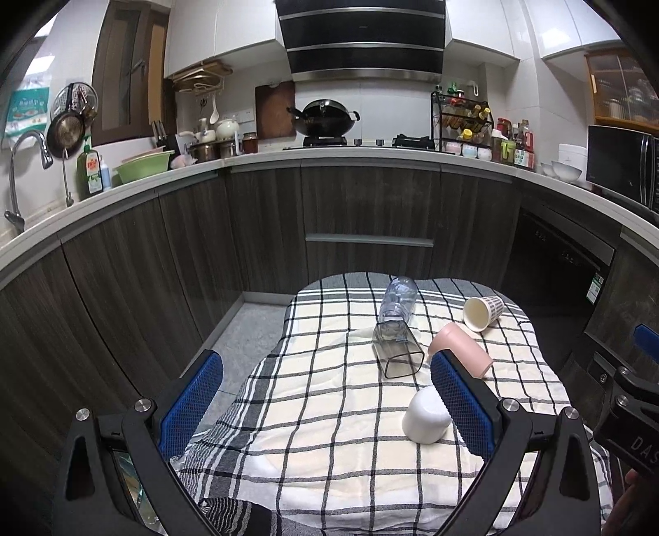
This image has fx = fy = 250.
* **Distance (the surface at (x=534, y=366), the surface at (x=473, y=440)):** 48.2 cm
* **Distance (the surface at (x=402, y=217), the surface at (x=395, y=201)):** 7.6 cm
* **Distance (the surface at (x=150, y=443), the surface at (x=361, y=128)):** 165.4 cm
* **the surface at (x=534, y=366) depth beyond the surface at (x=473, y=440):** 29.3 cm
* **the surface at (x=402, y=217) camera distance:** 104.3 cm
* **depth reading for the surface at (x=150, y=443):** 4.7 cm
